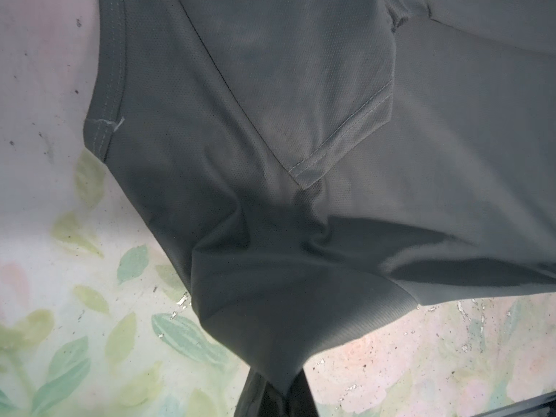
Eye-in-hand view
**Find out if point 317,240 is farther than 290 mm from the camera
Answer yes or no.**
No.

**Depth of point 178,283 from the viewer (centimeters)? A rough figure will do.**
17 cm.

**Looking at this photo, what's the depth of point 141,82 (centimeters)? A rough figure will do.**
15 cm.

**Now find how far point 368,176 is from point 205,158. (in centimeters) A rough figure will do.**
12 cm.

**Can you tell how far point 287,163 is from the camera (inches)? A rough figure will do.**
7 in.

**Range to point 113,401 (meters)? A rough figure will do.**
0.17 m.

